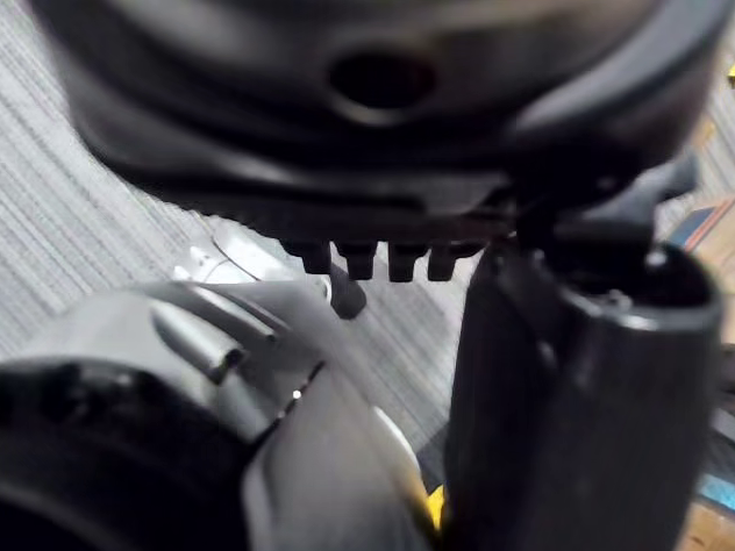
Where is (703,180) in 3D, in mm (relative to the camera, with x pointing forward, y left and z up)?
(846, -845, 239)

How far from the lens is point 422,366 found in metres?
0.721

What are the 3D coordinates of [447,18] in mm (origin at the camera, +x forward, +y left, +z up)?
(40, -9, 29)

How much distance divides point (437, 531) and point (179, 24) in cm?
10.6

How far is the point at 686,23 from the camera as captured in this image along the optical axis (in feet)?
0.133

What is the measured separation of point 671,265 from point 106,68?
0.088 meters

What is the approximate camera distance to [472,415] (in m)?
0.058

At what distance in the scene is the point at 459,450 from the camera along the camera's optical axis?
6.2 centimetres

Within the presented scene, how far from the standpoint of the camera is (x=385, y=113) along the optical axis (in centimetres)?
5.2

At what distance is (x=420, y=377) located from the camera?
0.720 meters

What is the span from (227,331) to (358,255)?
0.060 meters

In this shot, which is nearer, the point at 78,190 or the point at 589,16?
the point at 589,16

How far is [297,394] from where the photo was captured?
8.0 cm

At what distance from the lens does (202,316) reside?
3.16 inches

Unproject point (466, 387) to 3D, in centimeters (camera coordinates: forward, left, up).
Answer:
(6.1, -1.8, -2.1)

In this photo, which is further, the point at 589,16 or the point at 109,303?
the point at 109,303

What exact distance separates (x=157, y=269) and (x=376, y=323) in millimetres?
392

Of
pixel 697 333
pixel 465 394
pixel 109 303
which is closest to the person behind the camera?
pixel 697 333

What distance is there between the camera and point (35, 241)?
0.556 m

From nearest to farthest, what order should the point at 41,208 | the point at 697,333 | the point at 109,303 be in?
the point at 697,333 → the point at 109,303 → the point at 41,208

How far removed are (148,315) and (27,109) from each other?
70.5 cm

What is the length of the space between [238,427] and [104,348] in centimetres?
2.7

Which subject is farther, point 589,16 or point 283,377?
point 283,377
